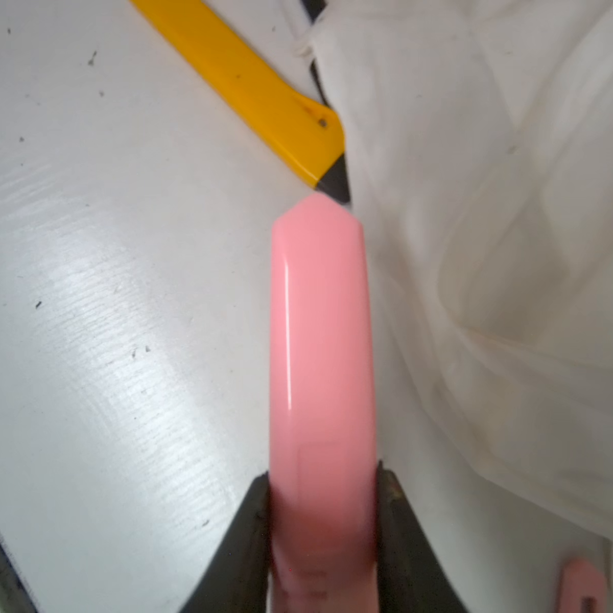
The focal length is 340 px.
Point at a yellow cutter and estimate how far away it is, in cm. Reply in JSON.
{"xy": [242, 79], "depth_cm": 17.5}
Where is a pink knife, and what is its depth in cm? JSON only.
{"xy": [321, 344], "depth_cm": 8.8}
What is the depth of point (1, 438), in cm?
16.8
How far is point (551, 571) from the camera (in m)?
0.212
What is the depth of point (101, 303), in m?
0.175
